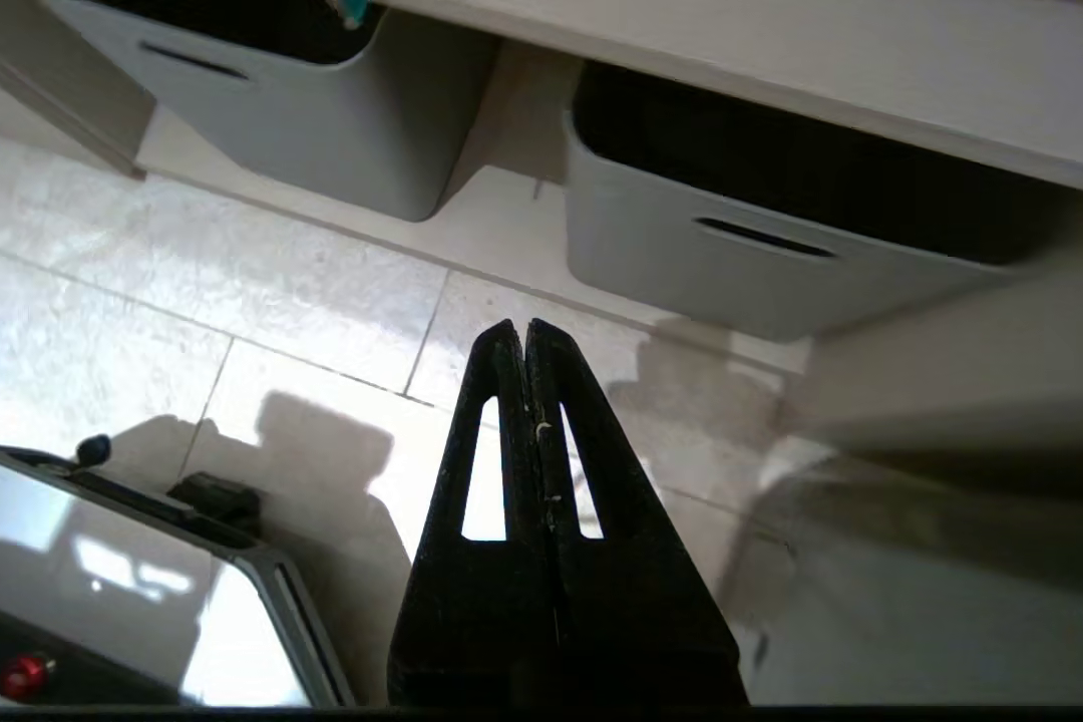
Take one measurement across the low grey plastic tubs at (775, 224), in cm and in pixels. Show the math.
True span ≈ 23.2 cm
Opposite edges: (568, 169), (987, 281)
Span in the image = √((987 − 568)² + (281 − 169)²) = 434 px
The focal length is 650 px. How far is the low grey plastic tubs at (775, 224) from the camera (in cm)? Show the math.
Depth = focal length × true span ÷ span in the image = 650 × 23.2 ÷ 434 = 34.7 cm
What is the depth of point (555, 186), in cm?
67.0
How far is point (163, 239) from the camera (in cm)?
74.3
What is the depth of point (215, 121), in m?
0.550
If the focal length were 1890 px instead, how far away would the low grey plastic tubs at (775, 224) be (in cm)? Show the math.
Depth = focal length × true span ÷ span in the image = 1890 × 23.2 ÷ 434 = 101.0 cm
